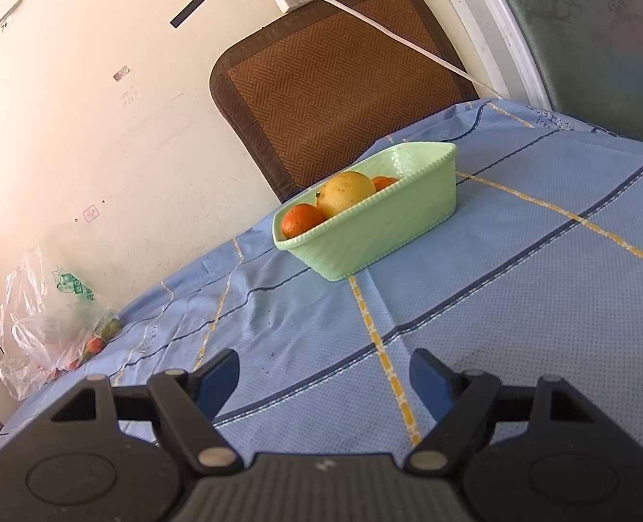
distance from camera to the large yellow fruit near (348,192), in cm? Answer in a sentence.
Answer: Relative to the camera, the large yellow fruit near (348,192) sits at a depth of 32.1 centimetres.
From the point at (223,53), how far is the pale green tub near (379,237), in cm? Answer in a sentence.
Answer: Measured in 3D, the distance from the point at (223,53) to the pale green tub near (379,237) is 41.5 centimetres.
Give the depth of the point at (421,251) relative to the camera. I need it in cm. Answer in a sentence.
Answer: Looking through the camera, the point at (421,251) is about 26.9 centimetres away.
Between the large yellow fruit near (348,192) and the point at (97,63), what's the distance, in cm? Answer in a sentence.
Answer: The straight-line distance between the large yellow fruit near (348,192) and the point at (97,63) is 53.1 centimetres.
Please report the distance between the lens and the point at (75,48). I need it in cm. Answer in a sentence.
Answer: The range from the camera to the point at (75,48) is 44.9 centimetres.
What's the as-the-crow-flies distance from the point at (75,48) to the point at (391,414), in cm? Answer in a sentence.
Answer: The 3D distance between the point at (75,48) and the point at (391,414) comes to 72.9 centimetres.
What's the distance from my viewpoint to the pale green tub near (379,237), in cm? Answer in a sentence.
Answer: From the viewpoint of this photo, the pale green tub near (379,237) is 28.0 centimetres away.
